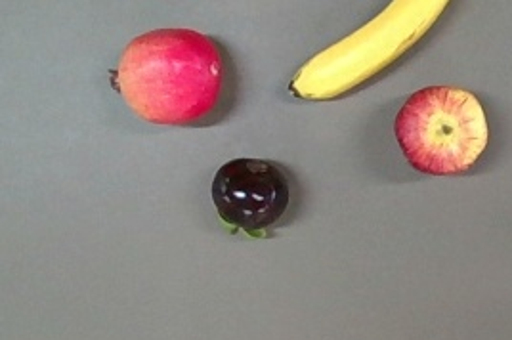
Before I do anything, I need to know how wide the small dark round fruit is. In cm, please. Answer in JSON. -> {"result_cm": 6.0}
What's the straight distance from the small dark round fruit at (x=249, y=193) over to the banana at (x=396, y=8) (cm)? Answer in JSON. -> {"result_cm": 18.3}
Checking: how far is the all-red apple from my camera right now (cm)? Answer in JSON. -> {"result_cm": 55.6}
